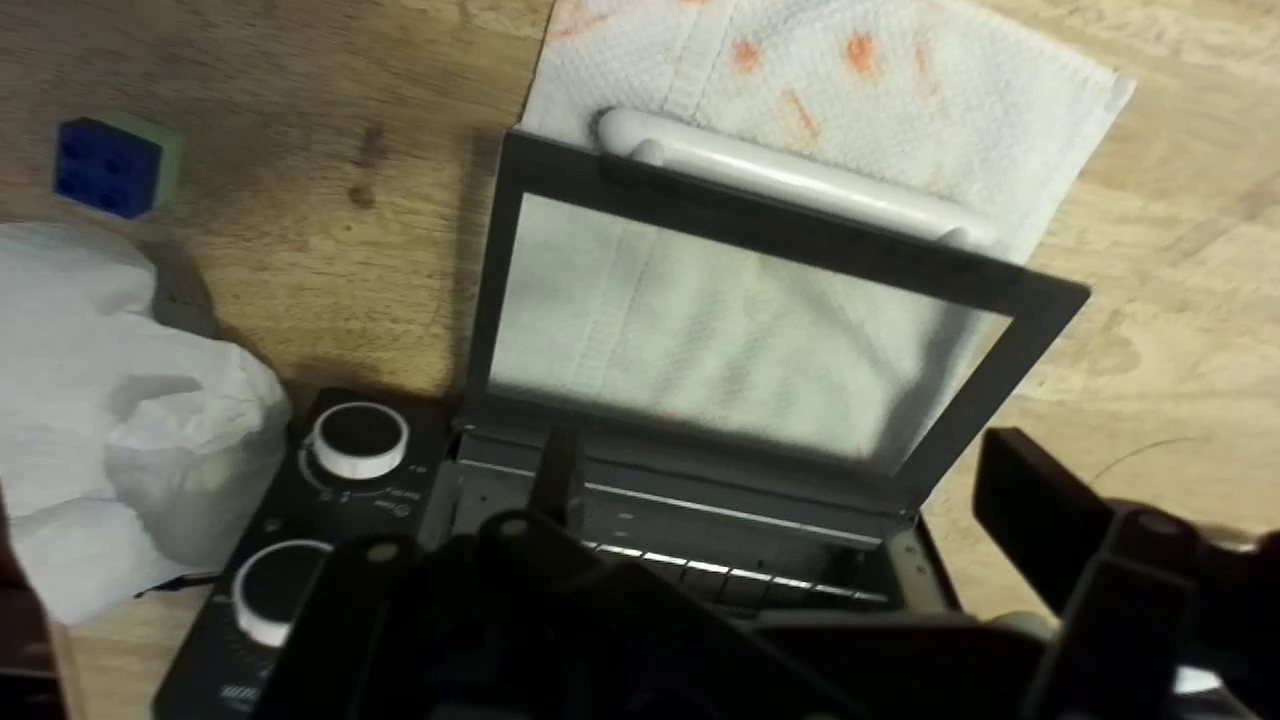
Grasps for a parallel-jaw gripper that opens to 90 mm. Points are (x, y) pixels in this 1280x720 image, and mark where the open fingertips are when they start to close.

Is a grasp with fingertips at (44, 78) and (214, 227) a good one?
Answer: Yes

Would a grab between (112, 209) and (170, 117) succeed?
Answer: Yes

